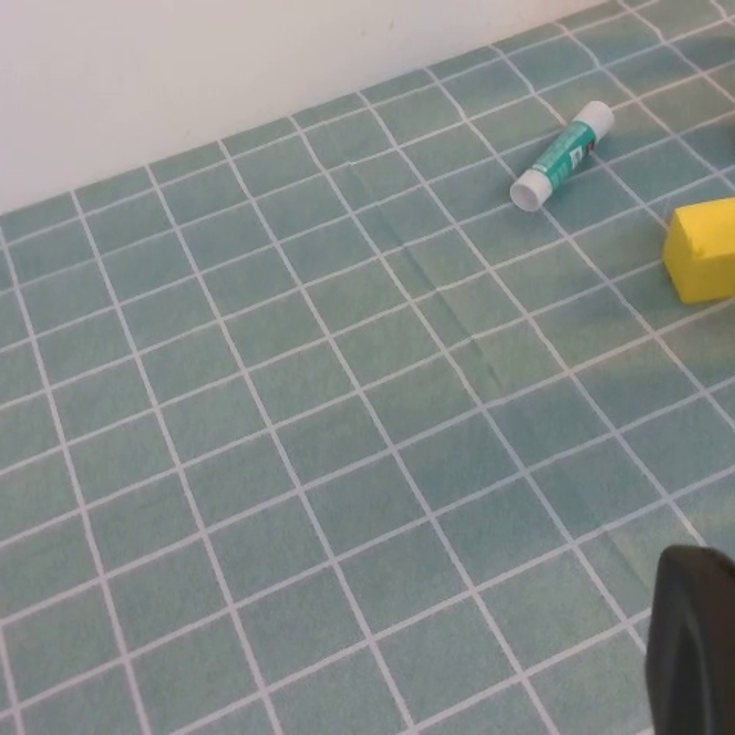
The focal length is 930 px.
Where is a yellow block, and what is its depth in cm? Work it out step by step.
Position in the image: (717, 248)
Edges: (706, 202), (724, 298)
Apparent size = sqrt((724 - 706)^2 + (298 - 202)^2) = 98 px
Actual size: about 4.9 cm
Distance = focal length * actual size / apparent size = 930 * 4.9 / 98 = 46.5 cm
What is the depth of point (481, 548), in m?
0.40
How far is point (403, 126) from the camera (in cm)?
58.3
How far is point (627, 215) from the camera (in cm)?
51.4
